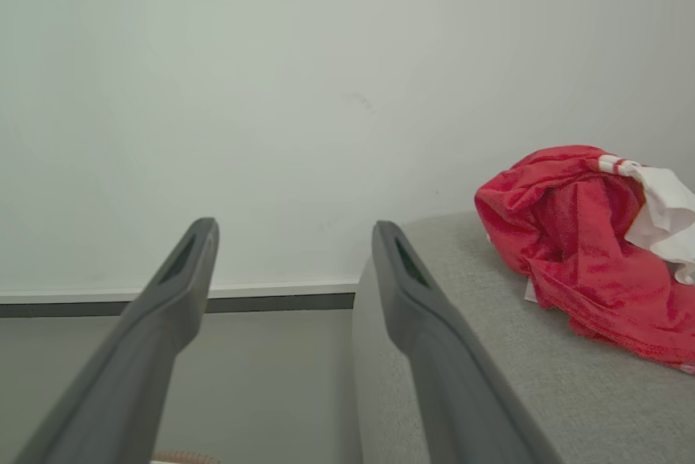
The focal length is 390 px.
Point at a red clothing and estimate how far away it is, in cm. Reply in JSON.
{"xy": [559, 207], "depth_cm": 30.1}
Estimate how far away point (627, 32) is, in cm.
56.3
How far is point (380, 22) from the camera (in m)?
0.582
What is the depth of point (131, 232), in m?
0.770
